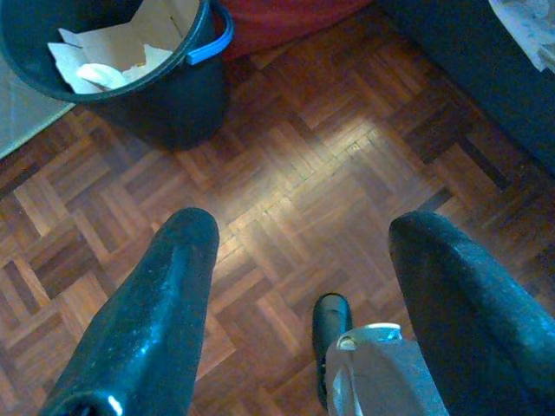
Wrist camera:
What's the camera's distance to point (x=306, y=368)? ~0.613 m
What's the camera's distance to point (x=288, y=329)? ~0.627 m
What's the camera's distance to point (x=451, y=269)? ~0.071 m
